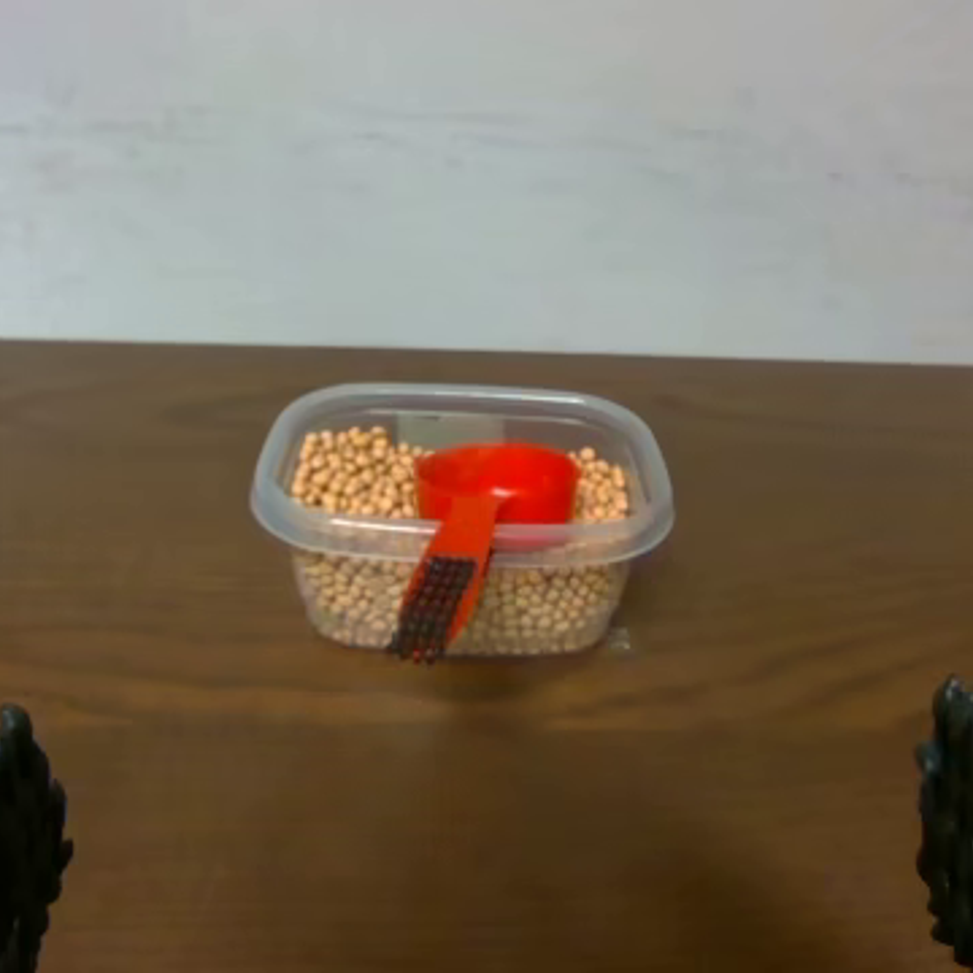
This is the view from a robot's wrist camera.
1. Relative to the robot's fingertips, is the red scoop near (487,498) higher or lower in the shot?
Higher
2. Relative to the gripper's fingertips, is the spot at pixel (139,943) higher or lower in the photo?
Lower
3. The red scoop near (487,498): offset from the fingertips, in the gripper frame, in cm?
Right by 0.5 centimeters, down by 6.4 centimeters, forward by 21.1 centimeters
